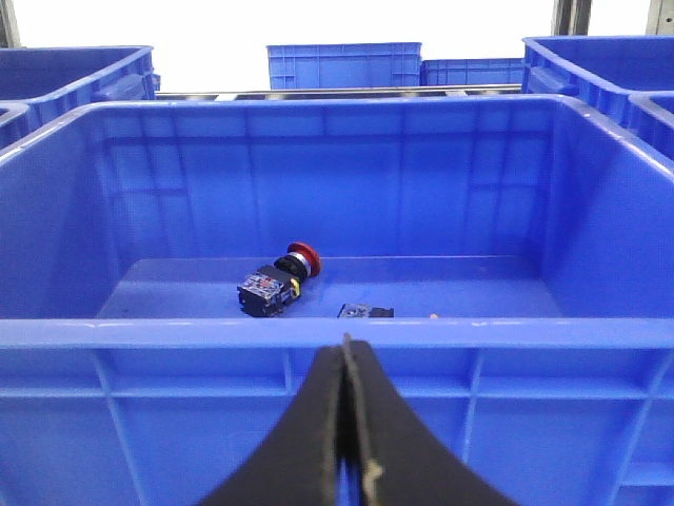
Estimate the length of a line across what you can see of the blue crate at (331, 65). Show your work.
Actual size ≈ 42.3 cm
Opposite edges: (270, 67), (421, 64)
Apparent size = sqrt((421 - 270)^2 + (67 - 64)^2) = 151 px
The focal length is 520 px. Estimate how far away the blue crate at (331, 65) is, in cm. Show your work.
Distance from the camera = focal length * actual size / apparent size = 520 * 42.3 / 151 = 145.7 cm
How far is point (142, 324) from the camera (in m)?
0.188
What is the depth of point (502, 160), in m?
0.473
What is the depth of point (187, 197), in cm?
49.9
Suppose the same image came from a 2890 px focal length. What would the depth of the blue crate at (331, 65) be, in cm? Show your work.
Distance from the camera = focal length * actual size / apparent size = 2890 * 42.3 / 151 = 809.6 cm
